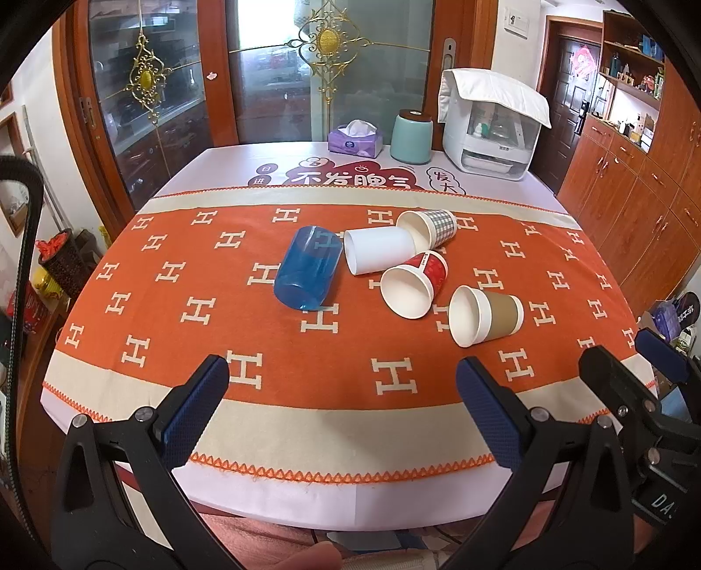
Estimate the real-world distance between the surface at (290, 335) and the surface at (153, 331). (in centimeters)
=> 21 centimetres
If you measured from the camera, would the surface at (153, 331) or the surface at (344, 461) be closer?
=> the surface at (344, 461)
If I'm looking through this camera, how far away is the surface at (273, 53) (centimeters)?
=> 59 centimetres
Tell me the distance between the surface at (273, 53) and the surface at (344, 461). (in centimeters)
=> 95 centimetres
